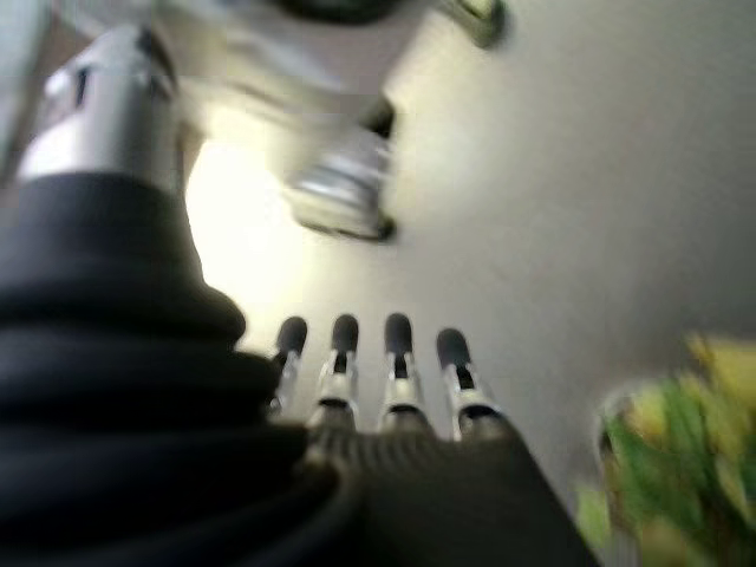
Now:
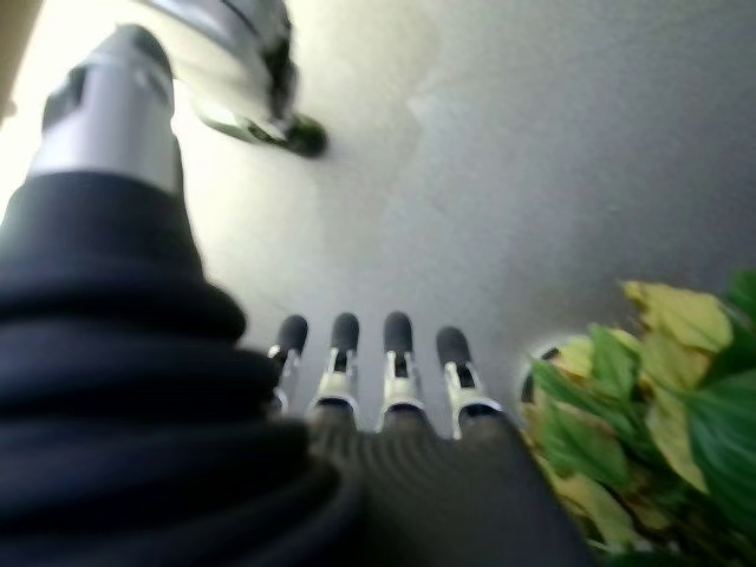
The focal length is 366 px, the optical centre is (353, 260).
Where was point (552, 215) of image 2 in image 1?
[609, 276]
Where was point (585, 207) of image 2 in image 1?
[642, 266]
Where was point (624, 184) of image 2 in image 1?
[679, 242]
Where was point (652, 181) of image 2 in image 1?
[708, 237]
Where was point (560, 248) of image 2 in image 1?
[623, 306]
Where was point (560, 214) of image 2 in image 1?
[617, 274]
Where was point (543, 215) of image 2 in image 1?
[601, 276]
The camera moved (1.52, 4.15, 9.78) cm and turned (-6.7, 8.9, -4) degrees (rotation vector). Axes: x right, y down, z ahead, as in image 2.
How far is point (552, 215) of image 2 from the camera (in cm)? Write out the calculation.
In image 1: (609, 276)
Lens distortion: too large to triangulate
Estimated depth ≈ 53.7 cm
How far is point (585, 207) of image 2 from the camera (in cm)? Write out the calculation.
In image 1: (642, 266)
Lens distortion: too large to triangulate
Estimated depth ≈ 54.0 cm
